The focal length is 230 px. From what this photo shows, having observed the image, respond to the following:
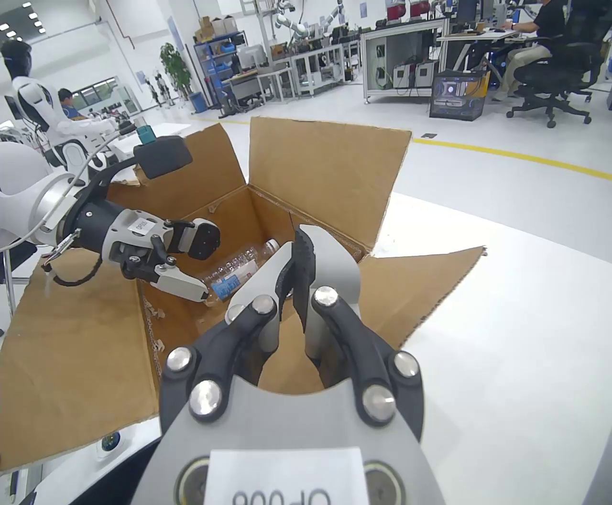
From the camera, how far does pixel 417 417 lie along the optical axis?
0.06 metres

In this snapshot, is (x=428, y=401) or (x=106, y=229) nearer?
(x=106, y=229)

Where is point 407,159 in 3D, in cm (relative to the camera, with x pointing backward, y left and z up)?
(-189.7, -96.6, 72.9)

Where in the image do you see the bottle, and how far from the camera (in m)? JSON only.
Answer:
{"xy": [238, 270], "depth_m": 0.436}

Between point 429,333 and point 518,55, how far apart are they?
11.482 ft

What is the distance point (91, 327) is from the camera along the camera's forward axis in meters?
0.23

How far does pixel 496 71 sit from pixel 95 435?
3908 millimetres

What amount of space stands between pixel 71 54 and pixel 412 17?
7316 mm

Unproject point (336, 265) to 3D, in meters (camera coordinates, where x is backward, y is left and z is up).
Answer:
(-0.099, -0.018, -0.009)

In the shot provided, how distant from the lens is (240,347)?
70 millimetres

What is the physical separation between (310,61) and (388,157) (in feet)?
18.18

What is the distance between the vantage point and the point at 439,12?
2.69 metres

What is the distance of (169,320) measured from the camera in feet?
1.02

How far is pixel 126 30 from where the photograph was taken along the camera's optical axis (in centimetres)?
499.2

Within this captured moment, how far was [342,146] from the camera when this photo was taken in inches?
10.07

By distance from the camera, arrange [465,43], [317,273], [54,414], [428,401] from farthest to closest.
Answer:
1. [465,43]
2. [428,401]
3. [54,414]
4. [317,273]

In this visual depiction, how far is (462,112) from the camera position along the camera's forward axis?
87.14 inches

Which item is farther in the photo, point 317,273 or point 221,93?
point 221,93
